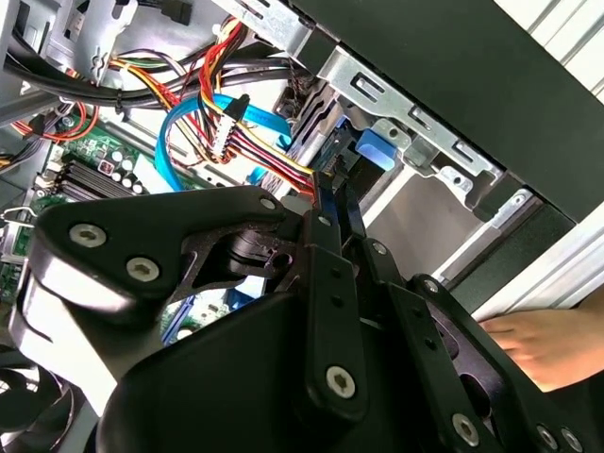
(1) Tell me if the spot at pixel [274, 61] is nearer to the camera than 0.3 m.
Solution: Yes
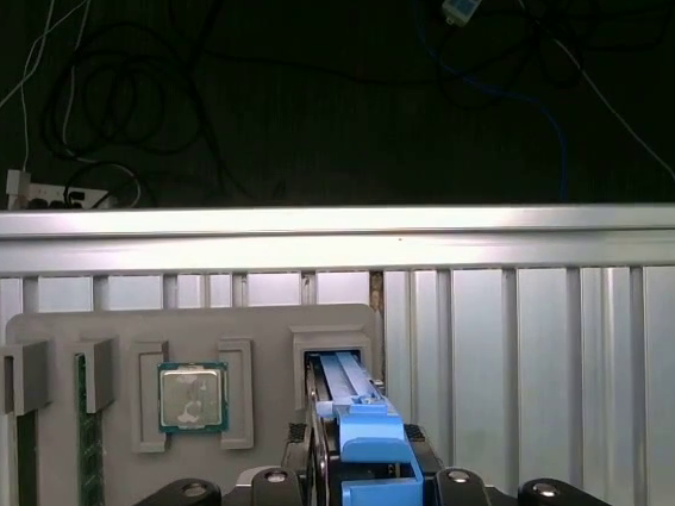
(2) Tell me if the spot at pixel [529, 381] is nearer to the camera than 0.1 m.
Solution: No
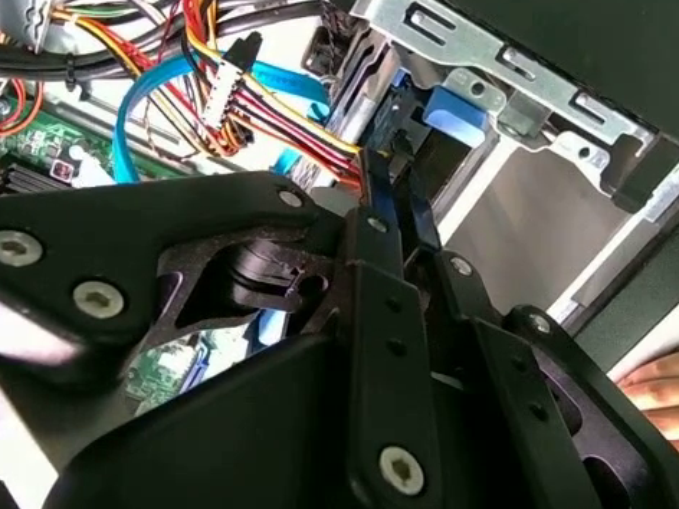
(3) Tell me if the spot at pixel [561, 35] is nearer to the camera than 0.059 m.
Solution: No
